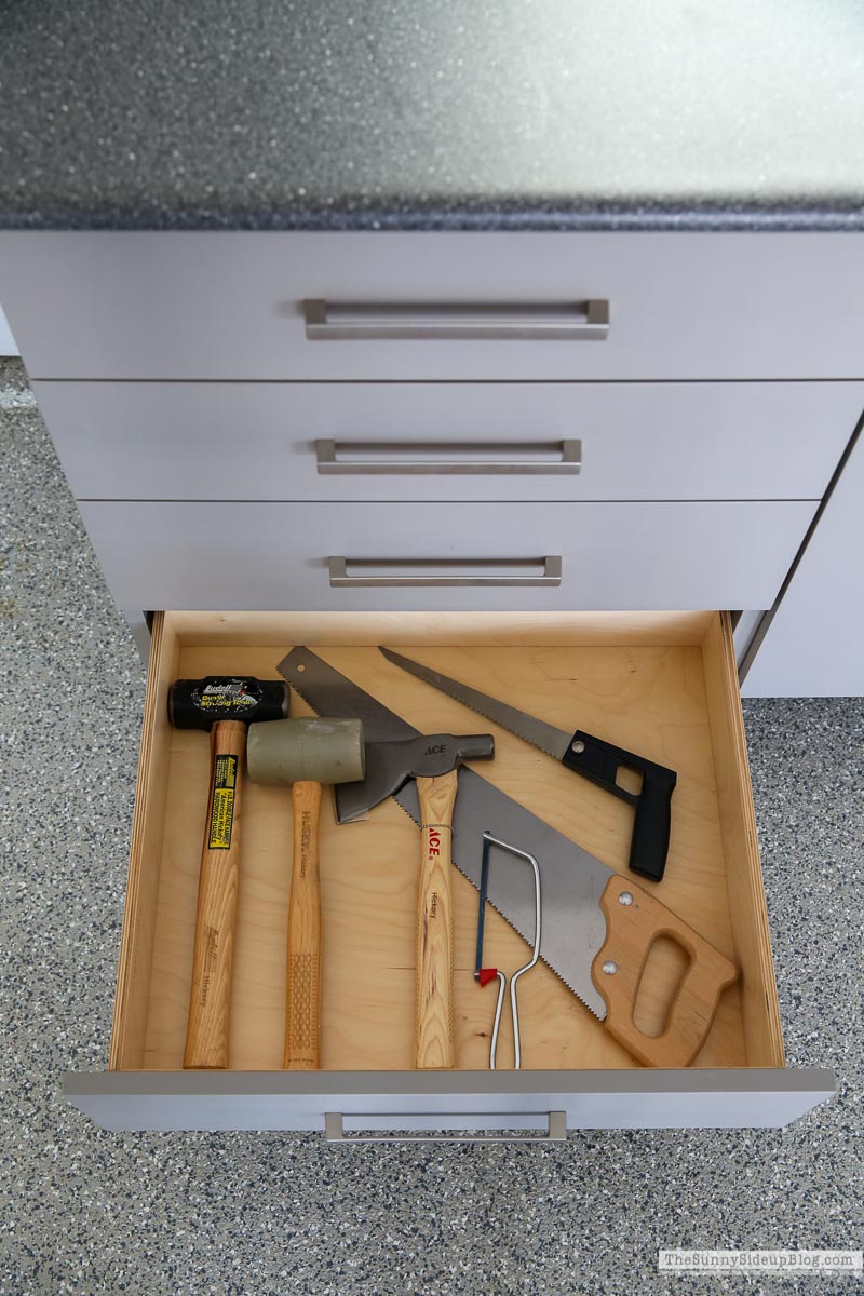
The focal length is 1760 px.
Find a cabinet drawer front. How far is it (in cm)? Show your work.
Position in the image: (453, 1099)
Edges: (69, 1099), (831, 1094)
Apparent size = √((831 − 69)² + (1099 − 1094)²) = 762 px
Physical size ≈ 59.6 cm
Distance = focal length × physical size ÷ apparent size = 1760 × 59.6 ÷ 762 = 137.7 cm
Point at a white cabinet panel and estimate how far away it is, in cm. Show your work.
Position in the image: (448, 537)
Edges: (102, 552), (796, 547)
Apparent size = √((796 − 102)² + (552 − 547)²) = 694 px
Physical size ≈ 61.0 cm
Distance = focal length × physical size ÷ apparent size = 1760 × 61.0 ÷ 694 = 154.7 cm
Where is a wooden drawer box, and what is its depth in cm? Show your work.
Position in the image: (377, 892)
Edges: (123, 959), (751, 824)
Apparent size = √((751 − 123)² + (959 − 824)²) = 642 px
Physical size ≈ 56.4 cm
Distance = focal length × physical size ÷ apparent size = 1760 × 56.4 ÷ 642 = 154.6 cm
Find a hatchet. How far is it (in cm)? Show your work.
Position in the image: (433, 866)
Edges: (417, 739), (437, 1068)
Apparent size = √((437 − 417)² + (1068 − 739)²) = 330 px
Physical size ≈ 29.1 cm
Distance = focal length × physical size ÷ apparent size = 1760 × 29.1 ÷ 330 = 155.2 cm
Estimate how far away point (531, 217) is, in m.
1.22
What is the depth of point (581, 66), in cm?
127.1
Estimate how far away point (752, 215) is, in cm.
122.4
